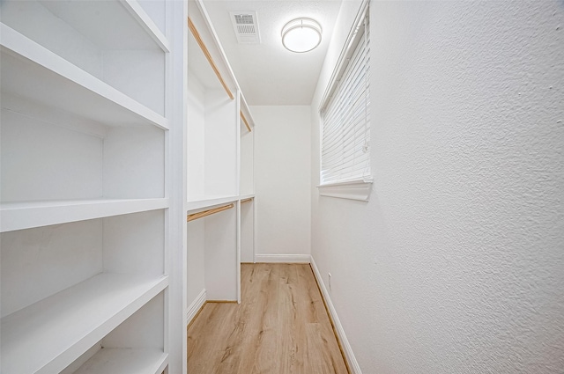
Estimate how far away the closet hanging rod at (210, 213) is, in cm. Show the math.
Opposite edges: (186, 218), (234, 205)
Real span: about 27.3 cm
Span in the image = sqrt((234 - 186)^2 + (218 - 205)^2) = 50 px
Focal length: about 230 px
Depth = focal length * real span / span in the image = 230 * 27.3 / 50 = 125.6 cm
